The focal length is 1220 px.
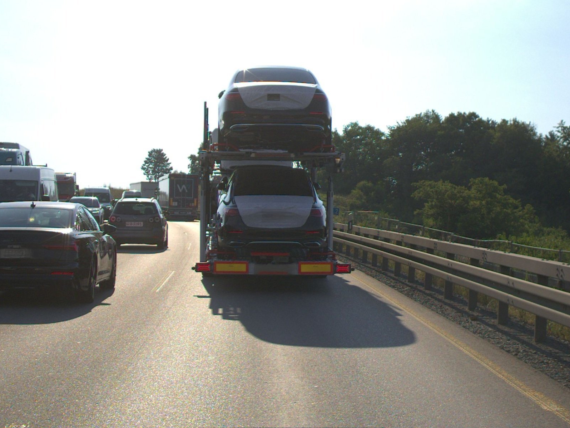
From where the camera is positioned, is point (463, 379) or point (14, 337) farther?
point (14, 337)

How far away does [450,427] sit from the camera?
8.37m

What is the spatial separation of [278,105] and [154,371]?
353 inches

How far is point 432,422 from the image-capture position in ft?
28.5

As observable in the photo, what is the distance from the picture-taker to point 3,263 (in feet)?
52.6

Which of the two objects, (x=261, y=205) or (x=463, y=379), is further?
(x=261, y=205)

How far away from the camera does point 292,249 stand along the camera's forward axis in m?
21.1

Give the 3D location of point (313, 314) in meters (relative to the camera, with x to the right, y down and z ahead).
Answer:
(0.38, 1.33, 16.33)

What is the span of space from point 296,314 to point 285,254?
4.78 metres

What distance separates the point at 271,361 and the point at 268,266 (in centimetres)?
950

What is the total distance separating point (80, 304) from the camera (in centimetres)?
1721

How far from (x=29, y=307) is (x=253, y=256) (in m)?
5.22

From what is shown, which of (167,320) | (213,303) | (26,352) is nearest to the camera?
(26,352)

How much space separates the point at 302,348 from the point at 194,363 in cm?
152

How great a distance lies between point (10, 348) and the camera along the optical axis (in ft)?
40.3

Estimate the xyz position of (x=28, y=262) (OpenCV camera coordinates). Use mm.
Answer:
(-3345, 621, 15938)

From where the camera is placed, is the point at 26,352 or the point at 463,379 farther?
the point at 26,352

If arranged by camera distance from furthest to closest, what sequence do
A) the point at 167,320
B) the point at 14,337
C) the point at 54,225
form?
the point at 54,225, the point at 167,320, the point at 14,337

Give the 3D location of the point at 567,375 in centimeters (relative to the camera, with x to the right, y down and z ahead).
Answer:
(253, 144, 1099)

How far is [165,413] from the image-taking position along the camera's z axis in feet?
29.0

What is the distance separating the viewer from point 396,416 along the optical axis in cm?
875

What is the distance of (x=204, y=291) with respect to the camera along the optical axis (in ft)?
65.1

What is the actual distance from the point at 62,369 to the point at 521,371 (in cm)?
412
